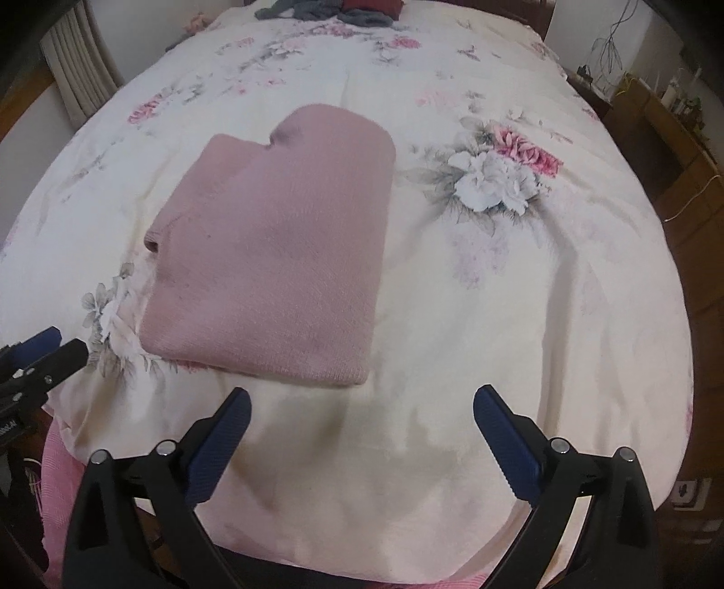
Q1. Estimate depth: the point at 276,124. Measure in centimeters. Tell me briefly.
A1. The camera is 35.4 centimeters from the point at 276,124.

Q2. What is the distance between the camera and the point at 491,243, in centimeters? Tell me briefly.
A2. Around 26.2 centimeters.

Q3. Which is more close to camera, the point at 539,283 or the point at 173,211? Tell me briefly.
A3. Going with the point at 173,211.

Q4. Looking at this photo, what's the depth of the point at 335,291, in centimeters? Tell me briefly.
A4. Somewhere near 19.6 centimeters.

